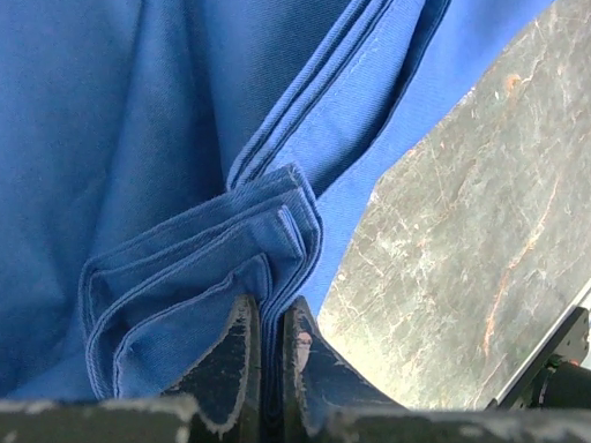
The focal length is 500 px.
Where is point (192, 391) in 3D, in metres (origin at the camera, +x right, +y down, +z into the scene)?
(-0.016, 0.027, 0.077)

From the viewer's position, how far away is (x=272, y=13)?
0.180 m

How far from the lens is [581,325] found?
1.808ft

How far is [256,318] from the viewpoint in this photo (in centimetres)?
11.8

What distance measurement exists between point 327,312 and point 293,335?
0.190m

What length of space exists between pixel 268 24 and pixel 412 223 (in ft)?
0.618

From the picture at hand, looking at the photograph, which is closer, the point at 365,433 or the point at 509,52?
the point at 365,433

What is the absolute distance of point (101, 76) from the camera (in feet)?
0.619

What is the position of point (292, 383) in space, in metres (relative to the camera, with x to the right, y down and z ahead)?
(-0.001, 0.027, 0.081)

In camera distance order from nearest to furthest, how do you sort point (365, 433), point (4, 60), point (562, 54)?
point (365, 433), point (4, 60), point (562, 54)

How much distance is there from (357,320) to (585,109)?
1.084 ft

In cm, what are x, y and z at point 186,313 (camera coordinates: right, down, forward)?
(-3.4, 2.9, 15.2)

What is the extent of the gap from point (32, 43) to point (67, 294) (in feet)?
0.304

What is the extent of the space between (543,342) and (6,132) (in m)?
0.516

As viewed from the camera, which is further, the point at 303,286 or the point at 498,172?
the point at 498,172

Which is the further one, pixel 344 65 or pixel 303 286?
pixel 344 65

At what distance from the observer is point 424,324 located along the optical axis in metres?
0.361

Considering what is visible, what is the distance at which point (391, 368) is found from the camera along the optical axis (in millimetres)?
344

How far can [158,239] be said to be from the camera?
15.4 cm

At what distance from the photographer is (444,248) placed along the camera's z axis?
362mm

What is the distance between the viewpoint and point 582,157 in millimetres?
491

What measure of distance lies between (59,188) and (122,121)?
0.036 m

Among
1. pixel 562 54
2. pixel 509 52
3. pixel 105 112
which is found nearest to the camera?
pixel 105 112
